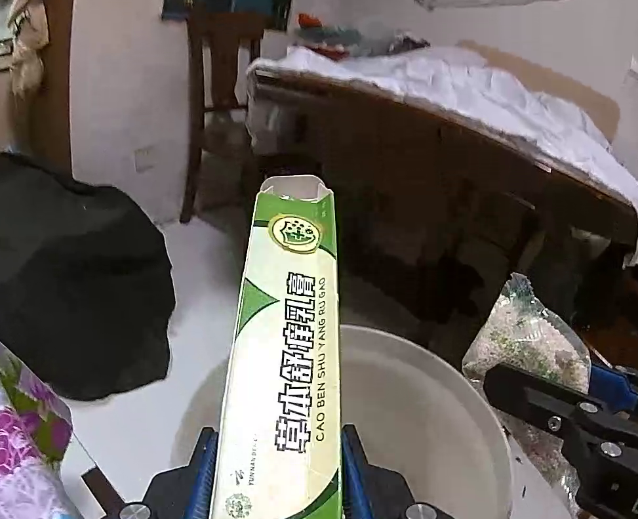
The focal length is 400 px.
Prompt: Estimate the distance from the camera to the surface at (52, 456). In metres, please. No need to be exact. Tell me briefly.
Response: About 0.41 metres.

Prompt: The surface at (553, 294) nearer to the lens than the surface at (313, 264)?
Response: No.

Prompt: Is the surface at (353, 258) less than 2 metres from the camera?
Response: Yes.

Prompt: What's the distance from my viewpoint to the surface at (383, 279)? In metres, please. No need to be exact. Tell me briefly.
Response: 1.18 metres.

